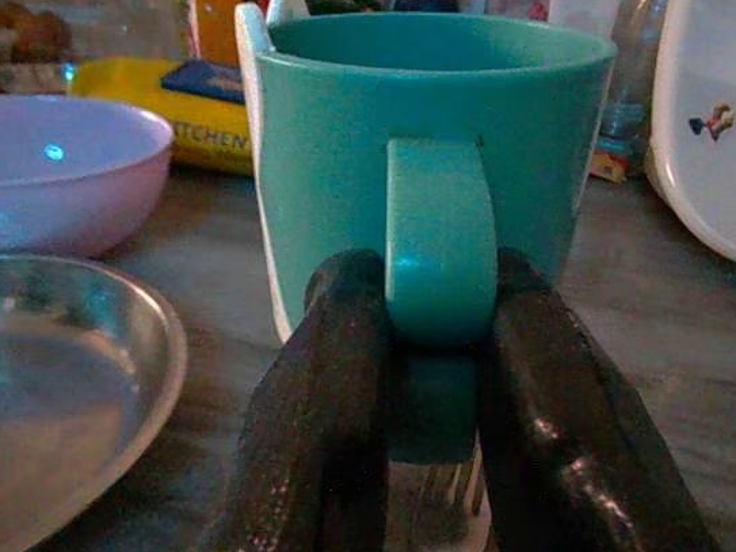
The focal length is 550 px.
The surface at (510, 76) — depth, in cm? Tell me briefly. The estimated depth of the surface at (510, 76) from the camera is 9.0 centimetres.
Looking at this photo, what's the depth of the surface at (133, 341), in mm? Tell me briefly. The z-distance from the camera to the surface at (133, 341) is 213 millimetres.
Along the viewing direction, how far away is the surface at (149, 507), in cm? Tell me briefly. Looking through the camera, the surface at (149, 507) is about 17.3 centimetres away.
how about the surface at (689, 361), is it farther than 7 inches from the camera yep
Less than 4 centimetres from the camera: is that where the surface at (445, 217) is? nope
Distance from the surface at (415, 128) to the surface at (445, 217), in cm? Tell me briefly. As the crow flies, the surface at (445, 217) to the surface at (415, 128) is 2.3 centimetres.
